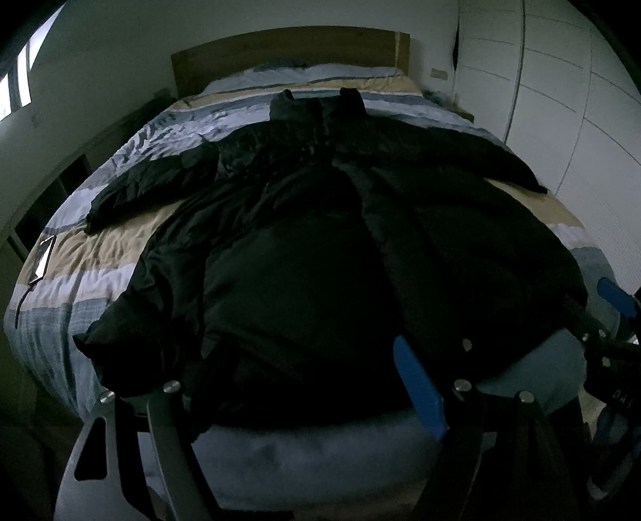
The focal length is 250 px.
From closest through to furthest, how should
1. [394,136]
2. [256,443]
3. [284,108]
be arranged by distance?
[256,443]
[394,136]
[284,108]

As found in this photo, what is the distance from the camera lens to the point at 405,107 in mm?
886

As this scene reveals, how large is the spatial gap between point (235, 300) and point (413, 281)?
0.149 m

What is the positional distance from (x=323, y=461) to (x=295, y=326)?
111mm

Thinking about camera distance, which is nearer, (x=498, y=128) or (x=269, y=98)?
(x=269, y=98)

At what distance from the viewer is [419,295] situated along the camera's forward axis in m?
0.185

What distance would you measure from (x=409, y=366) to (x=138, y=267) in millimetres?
324

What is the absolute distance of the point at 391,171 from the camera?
1.081 ft

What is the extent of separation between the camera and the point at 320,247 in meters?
0.213

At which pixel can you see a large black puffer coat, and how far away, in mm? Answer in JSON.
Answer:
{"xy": [321, 249], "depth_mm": 212}

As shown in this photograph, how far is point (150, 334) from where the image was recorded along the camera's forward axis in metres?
0.167

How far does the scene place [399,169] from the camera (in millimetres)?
335

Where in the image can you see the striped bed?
[100, 257]

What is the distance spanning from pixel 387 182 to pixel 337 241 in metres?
0.149

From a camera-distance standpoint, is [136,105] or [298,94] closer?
[298,94]

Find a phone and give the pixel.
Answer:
(42, 261)

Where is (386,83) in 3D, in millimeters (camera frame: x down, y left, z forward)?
(-1224, -452, 1230)

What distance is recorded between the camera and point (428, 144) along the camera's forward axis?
1.443ft

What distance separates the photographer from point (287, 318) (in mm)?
180

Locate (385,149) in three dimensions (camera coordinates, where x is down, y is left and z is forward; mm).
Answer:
(-230, -129, 417)
